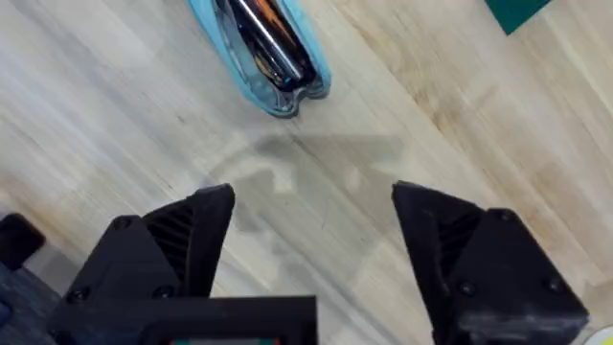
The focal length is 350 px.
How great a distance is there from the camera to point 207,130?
1.285 ft

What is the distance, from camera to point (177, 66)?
0.380m

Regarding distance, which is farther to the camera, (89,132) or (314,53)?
(89,132)

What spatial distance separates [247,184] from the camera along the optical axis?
1.327 ft

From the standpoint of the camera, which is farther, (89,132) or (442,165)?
(442,165)

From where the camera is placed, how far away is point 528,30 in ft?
1.376

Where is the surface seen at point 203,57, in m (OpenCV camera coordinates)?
(-0.117, -0.121, 0.382)

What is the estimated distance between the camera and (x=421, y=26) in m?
0.404

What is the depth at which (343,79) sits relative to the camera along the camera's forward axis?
0.402m

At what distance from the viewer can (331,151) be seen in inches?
16.17

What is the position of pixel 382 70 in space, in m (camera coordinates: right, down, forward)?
(0.083, -0.113, 0.406)

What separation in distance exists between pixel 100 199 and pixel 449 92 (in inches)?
16.51

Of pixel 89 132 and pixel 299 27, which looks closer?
pixel 299 27

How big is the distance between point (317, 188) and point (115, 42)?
0.883 ft

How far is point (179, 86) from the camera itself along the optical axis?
1.255ft

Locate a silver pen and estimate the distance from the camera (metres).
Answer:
(269, 39), 0.345 metres

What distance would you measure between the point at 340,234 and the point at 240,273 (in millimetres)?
128

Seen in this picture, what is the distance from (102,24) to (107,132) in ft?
0.371
